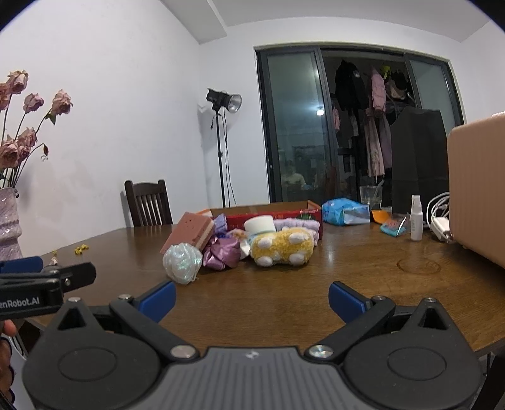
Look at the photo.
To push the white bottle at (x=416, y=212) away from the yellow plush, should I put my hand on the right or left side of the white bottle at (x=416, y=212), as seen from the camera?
left

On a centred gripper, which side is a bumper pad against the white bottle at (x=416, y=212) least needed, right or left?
left

